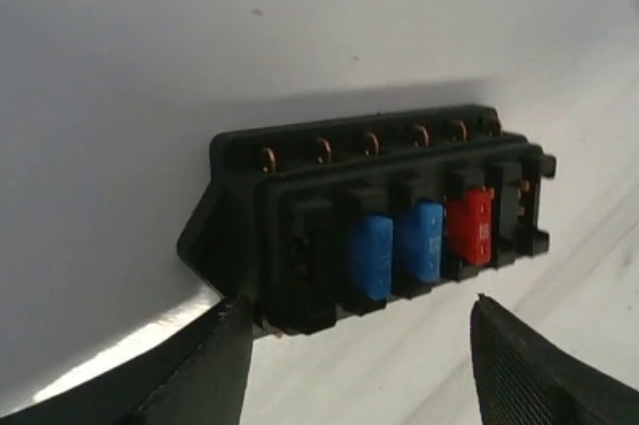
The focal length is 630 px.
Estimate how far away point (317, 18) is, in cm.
15.9
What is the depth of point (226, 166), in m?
0.14
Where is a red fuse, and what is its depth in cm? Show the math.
Pixel: (469, 216)
Edges: (467, 261), (470, 190)
Apparent size = sqrt((470 - 467)^2 + (261 - 190)^2) = 71 px
True size: about 1.8 cm
Depth = focal length * true size / apparent size = 630 * 1.8 / 71 = 16.0 cm
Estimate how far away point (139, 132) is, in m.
0.14
